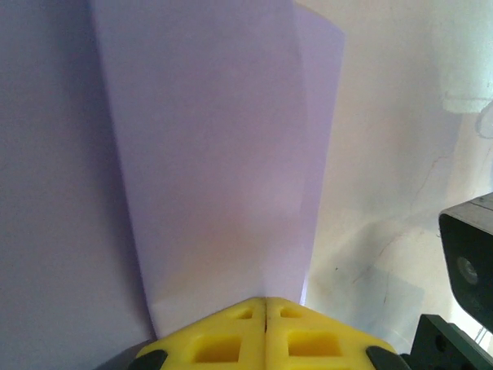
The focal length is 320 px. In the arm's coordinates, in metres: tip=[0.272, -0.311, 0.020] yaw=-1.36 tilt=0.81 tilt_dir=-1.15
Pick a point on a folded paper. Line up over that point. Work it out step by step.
Folded paper: at (219, 162)
Spot straight below the gripper: (260, 310)
Error right in the image ≈ -0.013 m
Error up in the image ≈ 0.047 m
Image right, in the arm's axes = (cos(yaw), sin(yaw)) = (cos(-1.36), sin(-1.36)) = (0.209, -0.978)
Image up, in the arm's axes = (-sin(yaw), cos(yaw)) = (0.978, 0.209)
Move = error right × image right + error up × image up = -0.013 × (0.209, -0.978) + 0.047 × (0.978, 0.209) = (0.043, 0.023) m
Target = tip + move = (0.272, -0.311) + (0.043, 0.023) = (0.315, -0.288) m
Length of the move = √(0.043² + 0.023²) = 0.049 m
Lined up already (within 0.02 m)? 0.049 ≥ 0.02, so no
